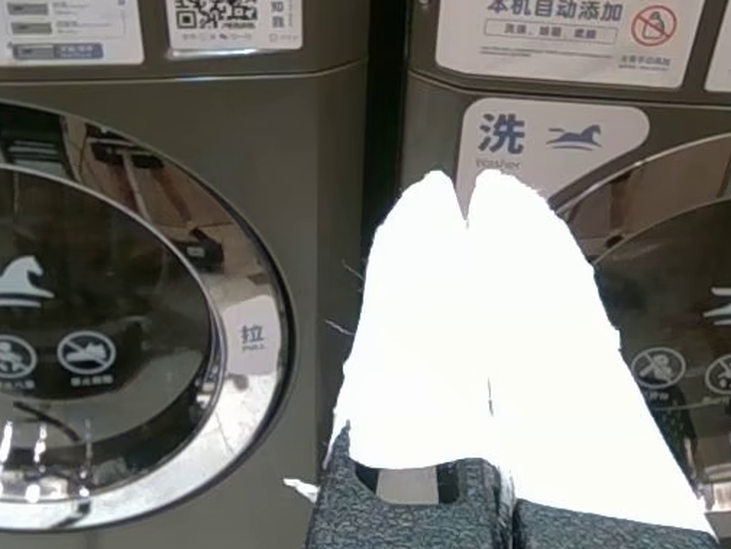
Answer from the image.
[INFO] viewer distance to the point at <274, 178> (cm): 80
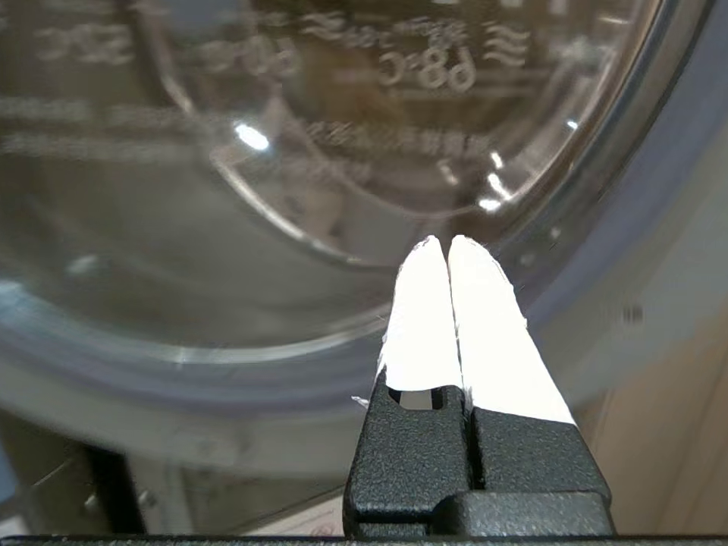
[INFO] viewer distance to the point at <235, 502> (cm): 51
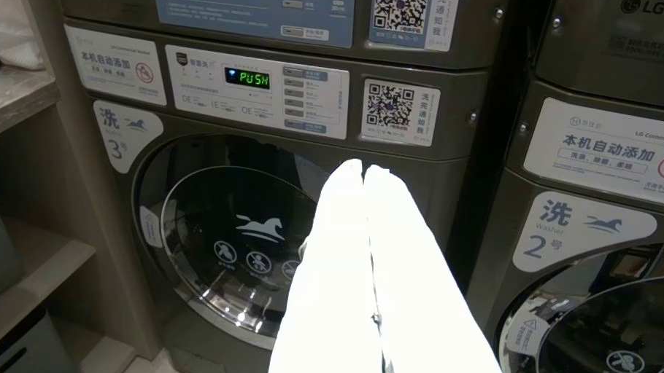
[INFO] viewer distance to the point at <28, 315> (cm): 106
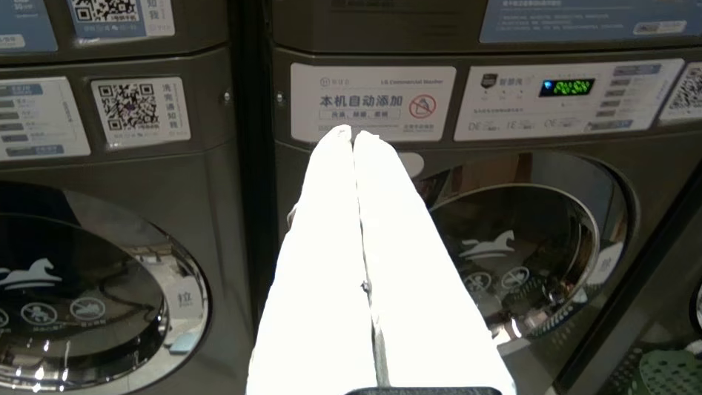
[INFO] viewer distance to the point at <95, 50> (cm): 48
